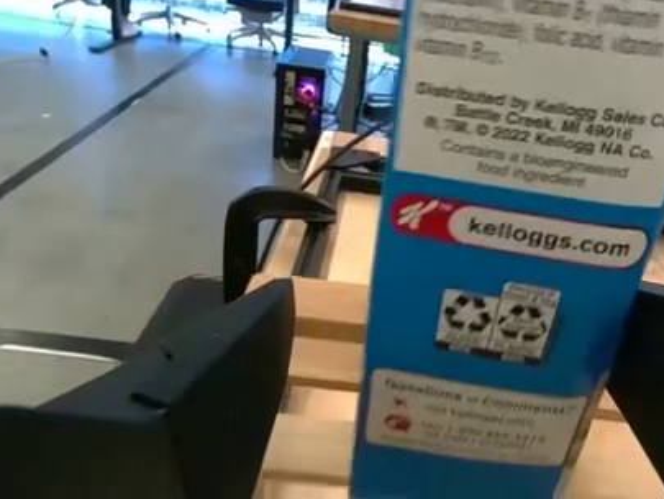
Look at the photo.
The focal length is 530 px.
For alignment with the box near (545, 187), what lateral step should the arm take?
1.4 centimeters to the right
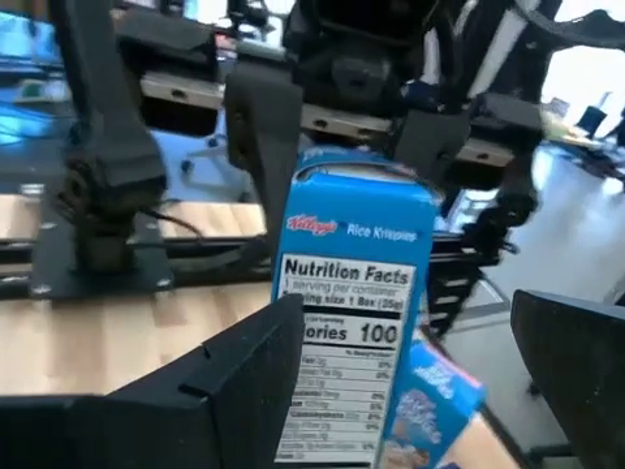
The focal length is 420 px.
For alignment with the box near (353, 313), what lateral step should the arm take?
1.5 centimeters to the left
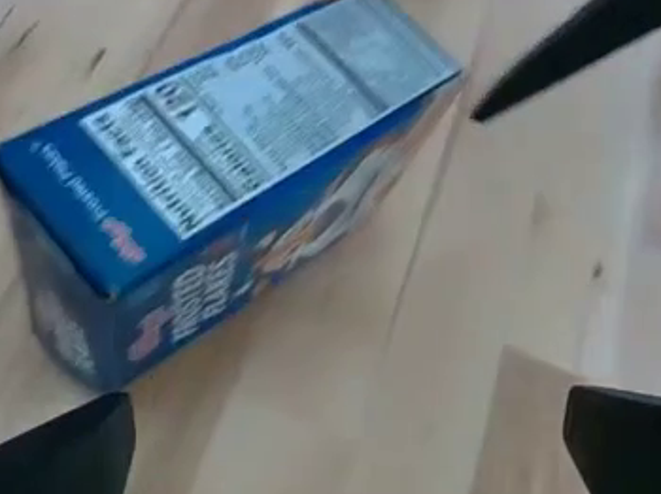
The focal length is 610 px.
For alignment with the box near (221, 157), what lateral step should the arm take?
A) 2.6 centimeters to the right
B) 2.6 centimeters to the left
B)
